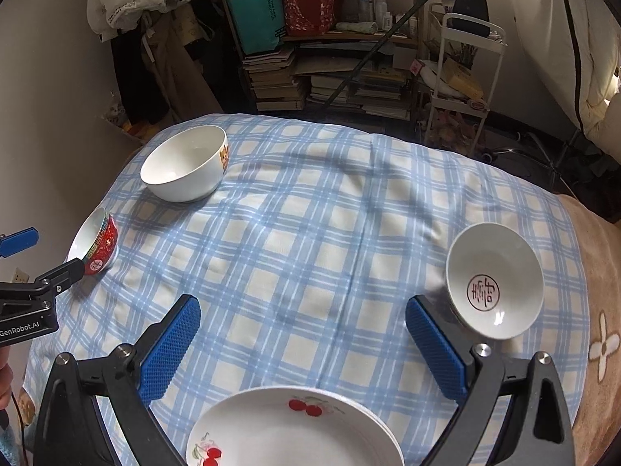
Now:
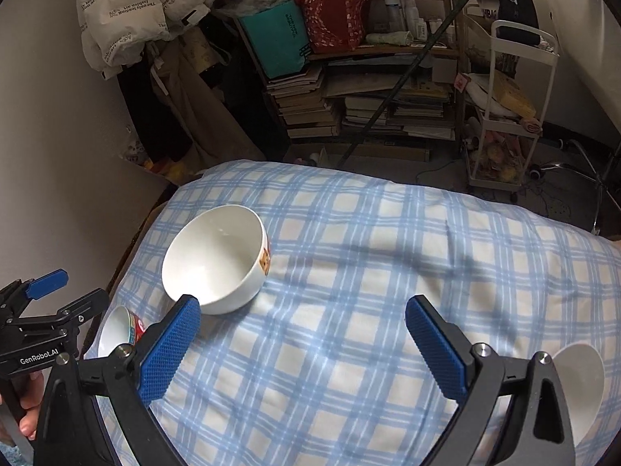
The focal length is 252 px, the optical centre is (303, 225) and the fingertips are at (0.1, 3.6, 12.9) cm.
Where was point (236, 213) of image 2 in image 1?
[206, 131]
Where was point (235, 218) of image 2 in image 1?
[204, 135]
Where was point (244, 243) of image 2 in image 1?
[209, 152]
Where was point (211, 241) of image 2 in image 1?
[182, 155]
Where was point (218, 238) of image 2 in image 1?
[188, 152]
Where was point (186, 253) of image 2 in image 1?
[160, 164]
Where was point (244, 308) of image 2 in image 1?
[202, 200]
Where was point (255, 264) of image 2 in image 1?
[215, 154]
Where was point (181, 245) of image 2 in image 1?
[157, 159]
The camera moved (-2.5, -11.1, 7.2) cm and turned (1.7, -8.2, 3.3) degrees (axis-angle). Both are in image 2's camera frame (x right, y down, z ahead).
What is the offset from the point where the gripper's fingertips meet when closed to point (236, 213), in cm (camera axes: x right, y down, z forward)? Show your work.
Same point in image 1: (206, 131)
Lens distortion: too large to triangulate
Estimated depth ≈ 29.6 cm
Right of the camera ≈ -8.0 cm
Down from the camera ≈ -1.5 cm
From the fingertips = (right, down, depth) - fingertips = (-8.0, -1.5, 29.6) - (0.1, 3.6, 12.9) = (-8.1, -5.1, 16.7) cm
Between the fingers? no
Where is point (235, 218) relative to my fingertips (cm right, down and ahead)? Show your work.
Same point in image 1: (204, 135)
Lens distortion: too large to triangulate
Estimated depth ≈ 29.8 cm
Right of the camera ≈ -8.3 cm
Down from the camera ≈ -0.9 cm
From the fingertips = (right, down, depth) - fingertips = (-8.3, -0.9, 29.8) - (0.1, 3.6, 12.9) = (-8.4, -4.5, 16.9) cm
Between the fingers? no
